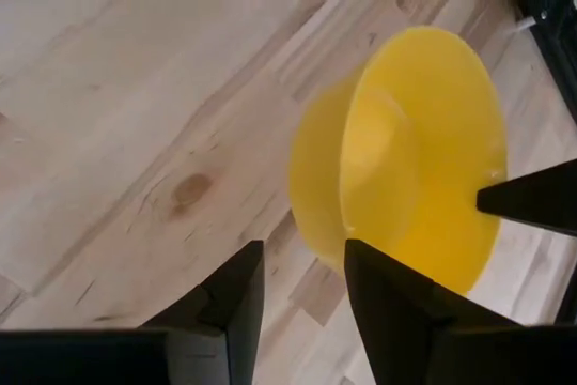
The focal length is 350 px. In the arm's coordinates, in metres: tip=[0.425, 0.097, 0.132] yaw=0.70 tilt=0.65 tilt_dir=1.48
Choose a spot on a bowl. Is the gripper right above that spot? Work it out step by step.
Bowl: pixel (398, 160)
Going straight down, the gripper lands at: (194, 237)
Offset right in the picture ≈ 0.084 m
Offset up in the picture ≈ 0.043 m
Picture right, in the arm's axes = (cos(yaw), sin(yaw)) = (cos(0.70), sin(0.70)) = (0.765, 0.644)
Picture up, in the arm's axes = (-sin(yaw), cos(yaw)) = (-0.644, 0.765)
Move = offset right × picture right + offset up × picture up = 0.084 × (0.765, 0.644) + 0.043 × (-0.644, 0.765) = (0.037, 0.087) m
New position = tip + move = (0.425, 0.097) + (0.037, 0.087) = (0.462, 0.184) m
Length of the move = √(0.037² + 0.087²) = 0.095 m
Lined up (within 0.02 m)? 0.095 ≥ 0.02, so no
